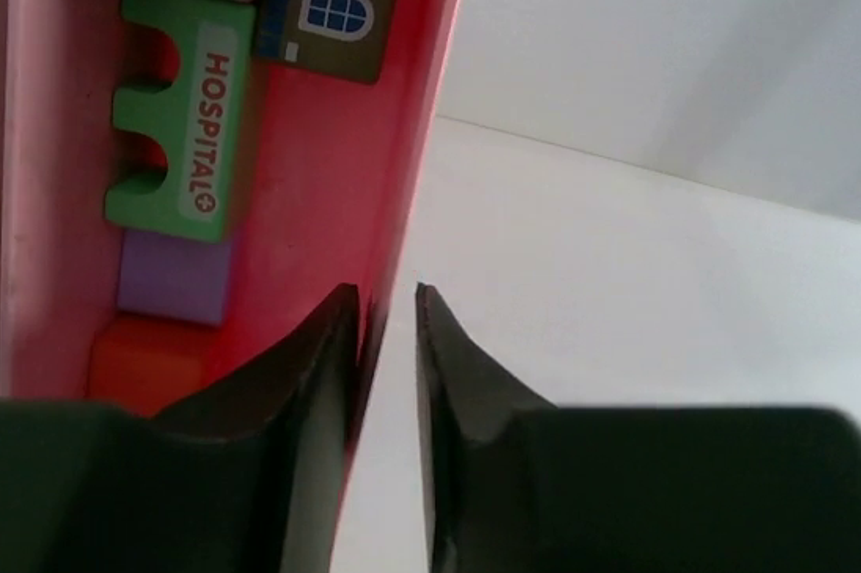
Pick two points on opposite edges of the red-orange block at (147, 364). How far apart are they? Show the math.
True size ≈ 2.9 cm
Edge pixels: (91, 355), (207, 375)
Size in the image = √((207 - 91)² + (375 - 355)²) = 118 px
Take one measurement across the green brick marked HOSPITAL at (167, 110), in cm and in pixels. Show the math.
True size ≈ 3.0 cm
Edge pixels: (113, 105), (241, 119)
Size in the image = √((241 - 113)² + (119 - 105)²) = 129 px
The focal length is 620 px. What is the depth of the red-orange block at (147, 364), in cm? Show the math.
Distance = focal length × true size / size in the image = 620 × 2.9 / 118 = 15.2 cm
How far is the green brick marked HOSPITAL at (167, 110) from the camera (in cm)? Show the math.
Distance = focal length × true size / size in the image = 620 × 3.0 / 129 = 14.4 cm
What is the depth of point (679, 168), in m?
0.655
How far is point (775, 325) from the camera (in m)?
0.605
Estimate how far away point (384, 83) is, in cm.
15.7
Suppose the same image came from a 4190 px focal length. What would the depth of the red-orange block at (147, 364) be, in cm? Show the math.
Distance = focal length × true size / size in the image = 4190 × 2.9 / 118 = 103.0 cm
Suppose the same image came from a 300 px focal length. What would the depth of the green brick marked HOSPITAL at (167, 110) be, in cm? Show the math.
Distance = focal length × true size / size in the image = 300 × 3.0 / 129 = 7.0 cm
